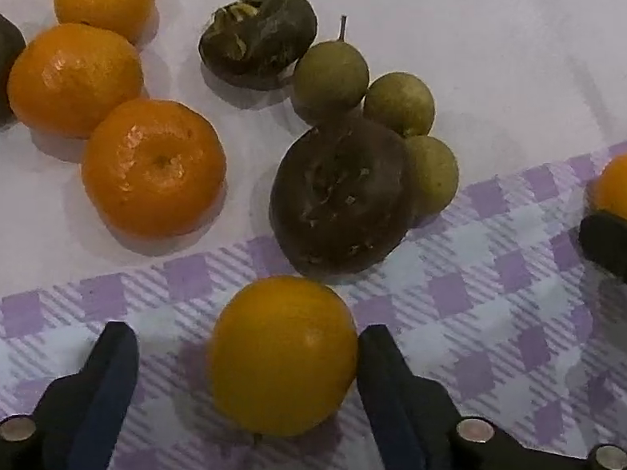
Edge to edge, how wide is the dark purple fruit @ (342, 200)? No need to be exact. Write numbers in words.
four centimetres

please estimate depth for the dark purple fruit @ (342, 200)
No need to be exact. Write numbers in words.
twelve centimetres

